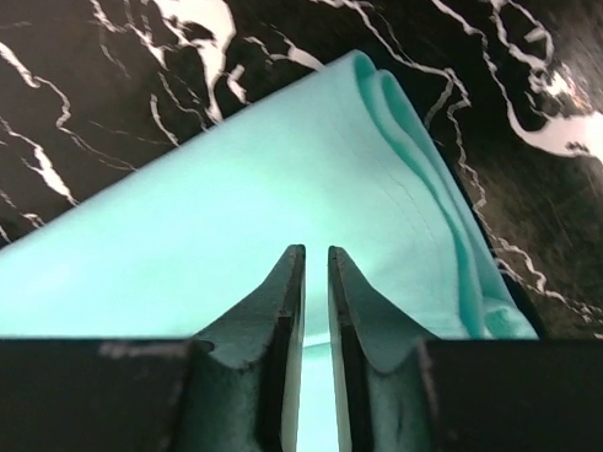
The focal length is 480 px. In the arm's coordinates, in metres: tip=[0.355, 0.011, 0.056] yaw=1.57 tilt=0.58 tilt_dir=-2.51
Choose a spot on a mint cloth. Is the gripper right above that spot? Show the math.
Mint cloth: pixel (330, 162)
Spot straight below the gripper: (359, 200)
Gap right in the picture ≈ -0.011 m
Gap up in the picture ≈ 0.015 m
Picture right, in the arm's axes = (cos(yaw), sin(yaw)) = (cos(1.57), sin(1.57)) = (0.001, 1.000)
Picture up, in the arm's axes = (-sin(yaw), cos(yaw)) = (-1.000, 0.001)
Move = gap right * picture right + gap up * picture up = -0.011 * (0.001, 1.000) + 0.015 * (-1.000, 0.001) = (-0.015, -0.011) m
New position = tip + move = (0.355, 0.011) + (-0.015, -0.011) = (0.340, 0.000) m
Length of the move = sqrt((-0.015)^2 + (-0.011)^2) = 0.019 m
Lined up (within 0.02 m)? 0.019 < 0.02, so yes
